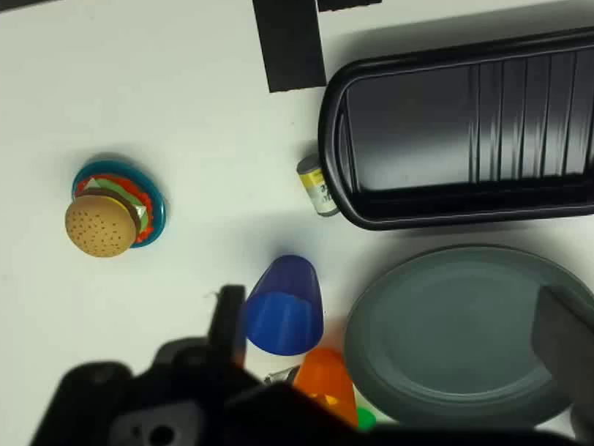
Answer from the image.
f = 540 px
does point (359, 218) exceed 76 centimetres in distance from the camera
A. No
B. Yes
A
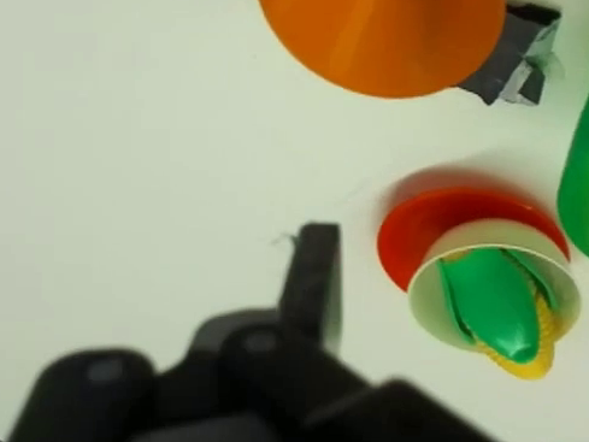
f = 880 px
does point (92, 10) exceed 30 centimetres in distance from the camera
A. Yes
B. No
A
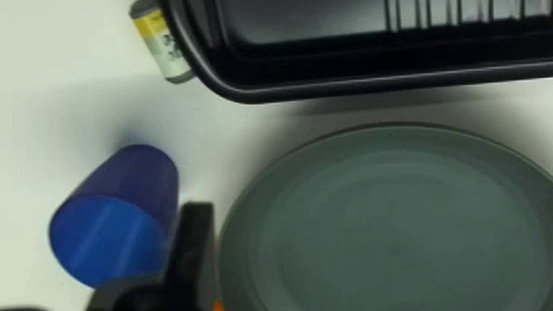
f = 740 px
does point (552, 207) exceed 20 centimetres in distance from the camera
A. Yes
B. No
A
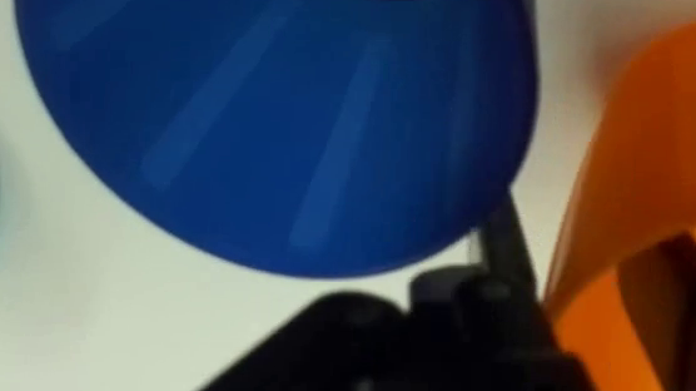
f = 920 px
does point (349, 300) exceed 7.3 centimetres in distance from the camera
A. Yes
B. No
A
